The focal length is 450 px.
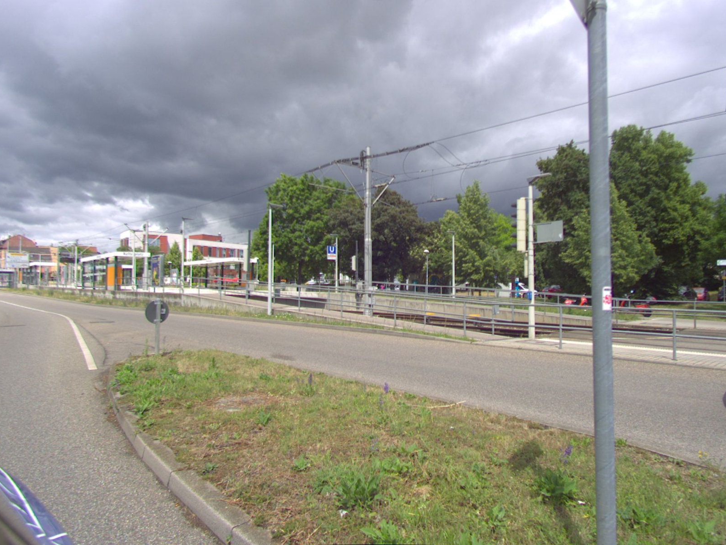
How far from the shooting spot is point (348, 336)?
11.8 meters

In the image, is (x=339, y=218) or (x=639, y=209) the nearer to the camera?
(x=639, y=209)

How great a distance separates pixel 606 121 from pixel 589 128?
67 millimetres

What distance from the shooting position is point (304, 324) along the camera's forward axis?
14.5 meters

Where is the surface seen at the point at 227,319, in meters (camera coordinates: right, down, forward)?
(-5.19, 1.74, 17.53)

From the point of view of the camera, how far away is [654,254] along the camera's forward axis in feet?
83.3

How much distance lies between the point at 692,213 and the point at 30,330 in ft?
127

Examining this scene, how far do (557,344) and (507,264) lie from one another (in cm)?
2219

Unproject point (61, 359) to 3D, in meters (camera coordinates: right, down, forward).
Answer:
(-5.58, 1.57, 8.62)

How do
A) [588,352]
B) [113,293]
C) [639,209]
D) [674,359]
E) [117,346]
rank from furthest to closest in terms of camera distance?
[113,293], [639,209], [117,346], [588,352], [674,359]

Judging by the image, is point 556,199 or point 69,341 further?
point 556,199

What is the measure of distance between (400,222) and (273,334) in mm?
24780

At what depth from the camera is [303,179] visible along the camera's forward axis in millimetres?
49495

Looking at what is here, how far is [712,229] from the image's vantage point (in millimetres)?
29115

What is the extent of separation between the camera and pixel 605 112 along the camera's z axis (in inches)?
72.3

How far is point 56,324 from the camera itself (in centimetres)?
1624

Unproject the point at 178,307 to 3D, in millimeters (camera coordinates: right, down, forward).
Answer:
(-8728, 1611, 21799)

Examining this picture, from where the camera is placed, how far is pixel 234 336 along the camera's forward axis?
12.0m

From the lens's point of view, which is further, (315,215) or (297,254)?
(315,215)

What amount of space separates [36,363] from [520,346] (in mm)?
9202

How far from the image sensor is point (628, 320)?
18223mm

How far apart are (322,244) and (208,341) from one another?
1326 inches

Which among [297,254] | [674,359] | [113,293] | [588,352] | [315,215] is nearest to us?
[674,359]
